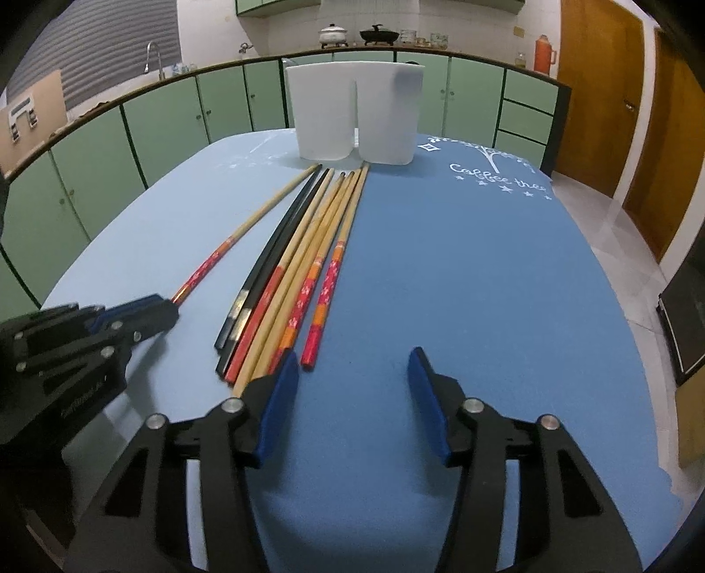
The distance between the lens and the point at <183, 390> is 0.113 meters.
The distance between the lens and the point at <285, 515> is 0.076 meters.
The distance between the lens and the point at <233, 115> is 1.406 meters.
The distance between the lens and the point at <341, 300> is 0.152 meters.
The distance between the lens and the point at <223, 133> is 1.387 meters.
The distance between the lens and the point at <166, 414> is 0.102 meters.
